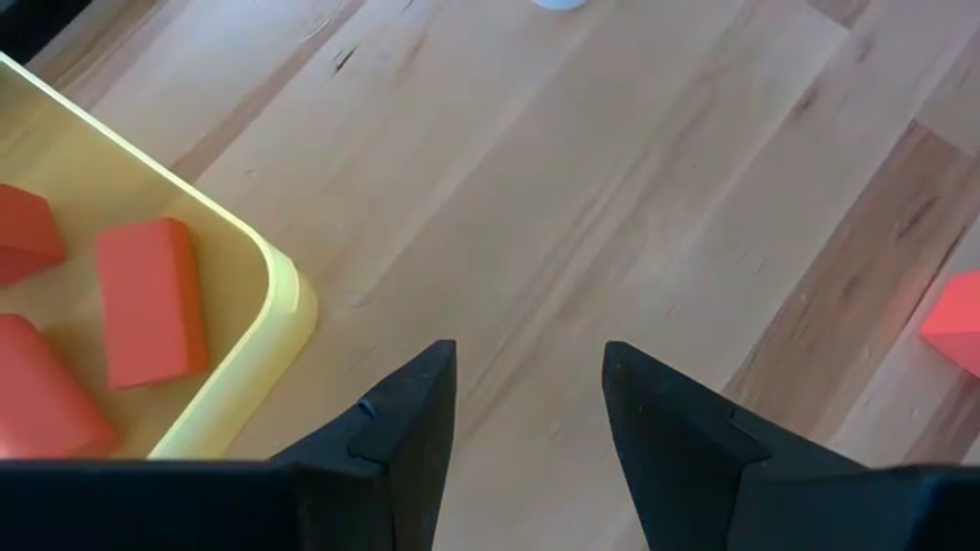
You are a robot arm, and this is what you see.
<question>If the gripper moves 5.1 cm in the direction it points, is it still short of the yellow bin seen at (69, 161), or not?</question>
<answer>yes</answer>
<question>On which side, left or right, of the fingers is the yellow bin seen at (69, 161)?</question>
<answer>left</answer>
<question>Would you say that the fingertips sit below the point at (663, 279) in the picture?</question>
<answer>yes</answer>
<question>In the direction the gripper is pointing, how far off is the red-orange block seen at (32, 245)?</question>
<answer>83 mm</answer>
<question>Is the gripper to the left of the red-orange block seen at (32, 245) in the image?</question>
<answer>no</answer>
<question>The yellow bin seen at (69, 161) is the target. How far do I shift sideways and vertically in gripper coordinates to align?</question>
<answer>191 mm left, then 32 mm up</answer>
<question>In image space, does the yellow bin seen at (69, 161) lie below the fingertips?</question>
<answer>no</answer>
